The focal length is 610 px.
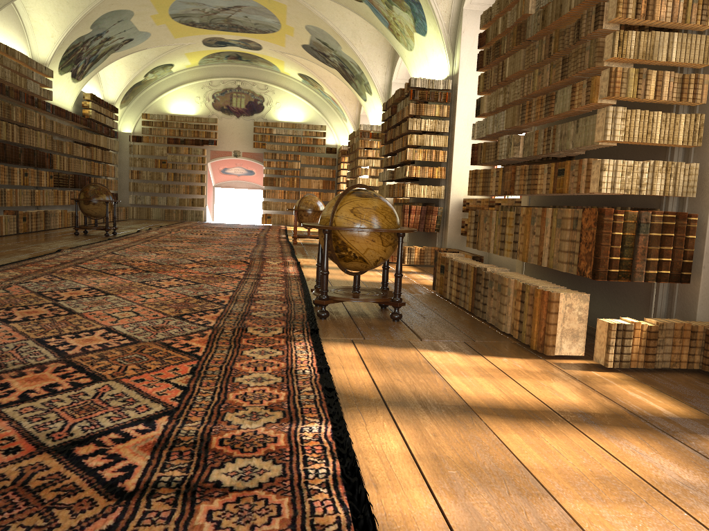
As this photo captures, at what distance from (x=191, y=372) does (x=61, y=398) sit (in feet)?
2.83

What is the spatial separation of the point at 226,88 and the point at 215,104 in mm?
894

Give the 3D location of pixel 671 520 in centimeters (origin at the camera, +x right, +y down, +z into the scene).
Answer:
(131, 100, 252)

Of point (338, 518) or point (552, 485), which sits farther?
point (552, 485)

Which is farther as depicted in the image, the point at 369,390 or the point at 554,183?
the point at 554,183

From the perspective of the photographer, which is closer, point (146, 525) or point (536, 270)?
point (146, 525)

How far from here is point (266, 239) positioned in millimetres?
18310

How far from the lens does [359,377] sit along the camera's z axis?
434 centimetres

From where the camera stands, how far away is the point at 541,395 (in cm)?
414

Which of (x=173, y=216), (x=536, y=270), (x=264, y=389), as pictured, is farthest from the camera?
(x=173, y=216)

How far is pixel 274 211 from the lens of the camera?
98.3ft

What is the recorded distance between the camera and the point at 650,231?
5.02 metres

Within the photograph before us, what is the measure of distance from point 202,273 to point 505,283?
521 cm

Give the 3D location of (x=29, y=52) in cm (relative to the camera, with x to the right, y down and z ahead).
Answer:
(-990, -686, 1869)

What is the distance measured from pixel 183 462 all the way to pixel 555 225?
4291 mm

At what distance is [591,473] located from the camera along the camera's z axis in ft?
9.67

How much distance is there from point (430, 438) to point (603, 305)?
13.2 feet

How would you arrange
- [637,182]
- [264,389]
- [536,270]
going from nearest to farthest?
[264,389] → [637,182] → [536,270]

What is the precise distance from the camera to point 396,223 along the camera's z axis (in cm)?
657

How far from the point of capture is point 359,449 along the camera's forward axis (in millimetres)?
3087

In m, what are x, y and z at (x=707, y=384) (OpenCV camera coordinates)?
(2.66, 0.81, 4.63)

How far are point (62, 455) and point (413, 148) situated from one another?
1075 cm

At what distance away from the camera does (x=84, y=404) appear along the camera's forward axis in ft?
11.3
